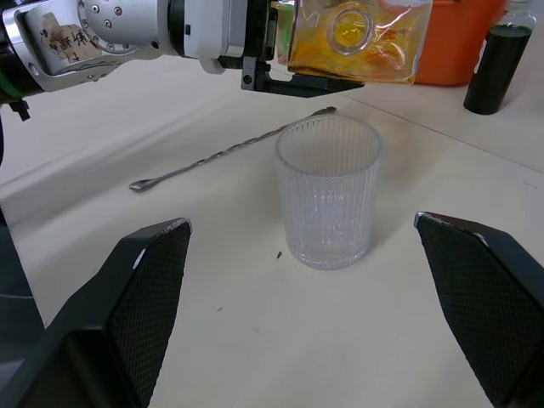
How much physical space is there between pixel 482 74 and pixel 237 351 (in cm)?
36.0

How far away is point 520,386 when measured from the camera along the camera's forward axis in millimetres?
64

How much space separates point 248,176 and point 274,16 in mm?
158

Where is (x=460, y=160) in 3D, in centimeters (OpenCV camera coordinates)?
(17.9, -3.7, 31.8)

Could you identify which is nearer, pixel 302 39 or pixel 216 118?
pixel 302 39

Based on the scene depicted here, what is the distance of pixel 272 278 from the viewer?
25.1cm

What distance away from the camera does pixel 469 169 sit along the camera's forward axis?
308 mm

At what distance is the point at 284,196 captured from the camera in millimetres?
229

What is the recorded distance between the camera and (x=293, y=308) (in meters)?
0.231

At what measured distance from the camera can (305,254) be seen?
0.828ft

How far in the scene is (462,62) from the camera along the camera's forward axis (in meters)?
0.394

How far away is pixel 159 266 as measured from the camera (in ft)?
0.251

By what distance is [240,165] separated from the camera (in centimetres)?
35.0

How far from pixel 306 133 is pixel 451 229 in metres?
0.165

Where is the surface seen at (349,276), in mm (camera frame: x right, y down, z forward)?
(56, 57, 245)

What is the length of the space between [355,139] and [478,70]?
22.1 cm

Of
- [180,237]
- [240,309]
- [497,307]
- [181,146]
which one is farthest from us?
[181,146]

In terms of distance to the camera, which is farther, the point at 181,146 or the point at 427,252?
the point at 181,146

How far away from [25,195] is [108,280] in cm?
36.1

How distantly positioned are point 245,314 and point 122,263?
177 mm

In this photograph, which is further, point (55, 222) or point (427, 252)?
point (55, 222)

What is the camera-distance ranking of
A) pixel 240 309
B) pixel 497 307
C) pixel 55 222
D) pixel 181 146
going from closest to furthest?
1. pixel 497 307
2. pixel 240 309
3. pixel 55 222
4. pixel 181 146

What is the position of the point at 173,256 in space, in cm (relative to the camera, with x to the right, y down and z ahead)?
(-2.6, 1.5, 8.7)
